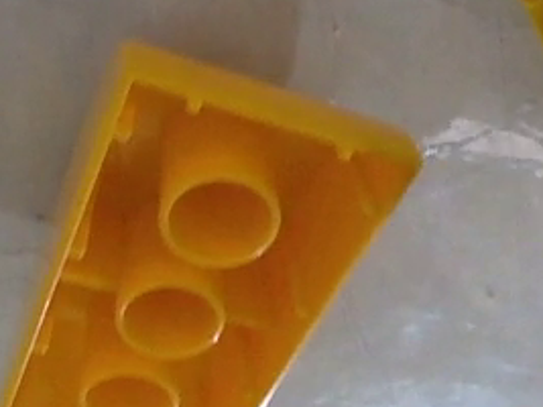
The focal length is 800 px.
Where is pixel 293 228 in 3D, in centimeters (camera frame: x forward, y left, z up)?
(9.1, -0.2, -0.3)

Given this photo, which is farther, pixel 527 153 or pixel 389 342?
pixel 389 342

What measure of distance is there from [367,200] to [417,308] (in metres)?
0.046

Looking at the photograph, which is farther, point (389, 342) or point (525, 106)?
point (389, 342)

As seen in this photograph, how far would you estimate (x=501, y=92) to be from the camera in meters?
0.104

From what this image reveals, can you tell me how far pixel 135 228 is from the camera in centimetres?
9.2

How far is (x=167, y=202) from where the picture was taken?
0.083 meters

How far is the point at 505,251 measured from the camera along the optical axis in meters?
0.121

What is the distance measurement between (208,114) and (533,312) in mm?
73

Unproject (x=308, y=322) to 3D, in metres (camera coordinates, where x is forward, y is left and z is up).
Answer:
(0.094, -0.004, -0.014)

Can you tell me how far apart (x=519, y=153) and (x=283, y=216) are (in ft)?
0.125

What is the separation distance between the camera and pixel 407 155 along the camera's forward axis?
0.081 metres

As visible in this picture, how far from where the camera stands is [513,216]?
0.384 ft

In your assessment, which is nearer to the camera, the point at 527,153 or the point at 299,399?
the point at 527,153

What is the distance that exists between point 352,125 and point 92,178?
0.027 metres

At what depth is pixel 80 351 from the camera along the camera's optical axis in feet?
0.327

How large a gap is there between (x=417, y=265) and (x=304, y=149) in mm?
43

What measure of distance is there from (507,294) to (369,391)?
2.9 cm

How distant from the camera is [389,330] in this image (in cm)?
12.9

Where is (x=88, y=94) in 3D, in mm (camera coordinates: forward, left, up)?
(98, 23, 14)

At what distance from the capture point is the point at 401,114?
10.4cm
